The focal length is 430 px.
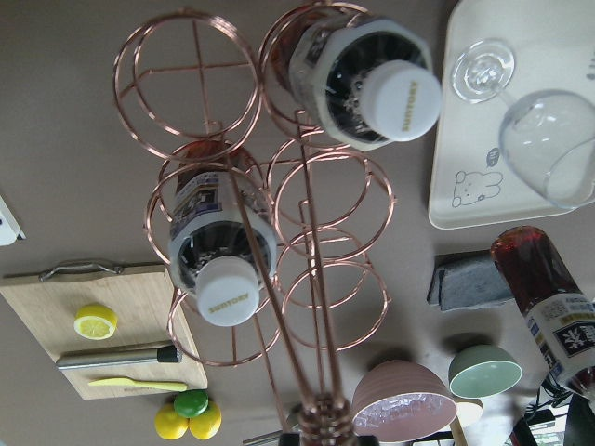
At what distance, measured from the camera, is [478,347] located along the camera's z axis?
2.606 ft

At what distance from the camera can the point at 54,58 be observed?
0.415m

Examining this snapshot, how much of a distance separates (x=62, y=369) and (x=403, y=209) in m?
0.597

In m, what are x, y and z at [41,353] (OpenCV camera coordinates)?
(-0.442, 0.221, 0.743)

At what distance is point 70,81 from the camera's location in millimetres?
432

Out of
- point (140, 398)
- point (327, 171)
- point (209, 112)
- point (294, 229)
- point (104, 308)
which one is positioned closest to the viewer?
point (209, 112)

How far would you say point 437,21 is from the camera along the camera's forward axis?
0.415 metres

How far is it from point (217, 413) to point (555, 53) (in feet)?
2.677

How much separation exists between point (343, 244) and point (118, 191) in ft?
1.003

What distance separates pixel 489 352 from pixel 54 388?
2.678 feet

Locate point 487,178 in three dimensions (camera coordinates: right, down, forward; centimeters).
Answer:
(24.1, -5.9, 54.9)

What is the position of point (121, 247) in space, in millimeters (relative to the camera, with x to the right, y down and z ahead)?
(-240, 30, 587)

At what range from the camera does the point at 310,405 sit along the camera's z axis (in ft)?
0.581

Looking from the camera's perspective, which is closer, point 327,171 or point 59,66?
point 59,66

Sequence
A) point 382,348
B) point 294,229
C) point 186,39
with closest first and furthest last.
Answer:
point 186,39 < point 294,229 < point 382,348

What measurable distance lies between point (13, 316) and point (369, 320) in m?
0.570

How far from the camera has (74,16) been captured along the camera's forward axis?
0.391 metres

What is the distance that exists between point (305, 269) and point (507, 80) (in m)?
0.357

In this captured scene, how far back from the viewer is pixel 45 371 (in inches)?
30.80

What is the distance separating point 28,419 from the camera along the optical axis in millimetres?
897

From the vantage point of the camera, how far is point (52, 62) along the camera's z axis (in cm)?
41.8

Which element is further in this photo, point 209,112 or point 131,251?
point 131,251

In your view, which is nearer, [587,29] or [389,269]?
[587,29]
